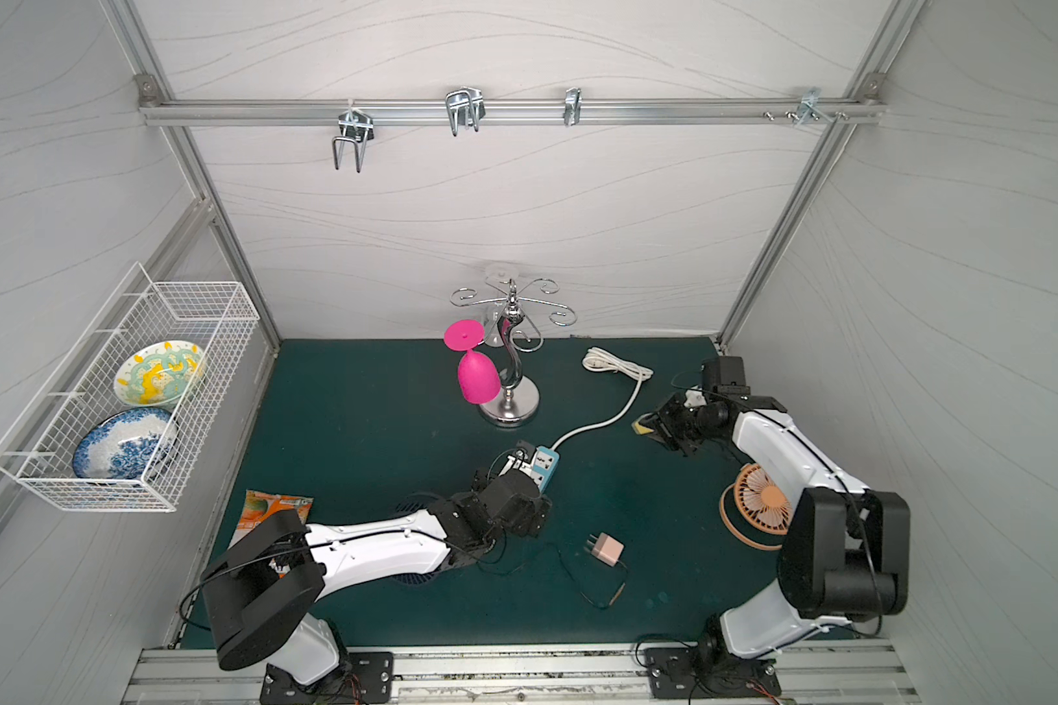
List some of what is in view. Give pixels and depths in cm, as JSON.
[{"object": "pink USB plug adapter", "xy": [604, 546], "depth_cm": 86.5}, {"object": "chrome glass holder stand", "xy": [511, 329], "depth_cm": 93.5}, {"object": "black blue fan USB cable", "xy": [557, 547], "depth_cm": 88.5}, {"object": "blue white patterned plate", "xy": [121, 446], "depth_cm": 63.7}, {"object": "pink plastic wine glass", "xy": [478, 379], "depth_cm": 93.3}, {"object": "white power strip cable", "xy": [595, 359], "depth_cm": 115.9}]
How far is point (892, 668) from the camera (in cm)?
77.5
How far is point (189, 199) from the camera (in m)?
0.925
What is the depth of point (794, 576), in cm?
49.0
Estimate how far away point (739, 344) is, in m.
1.241
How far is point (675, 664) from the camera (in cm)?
75.9
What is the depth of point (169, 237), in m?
0.854
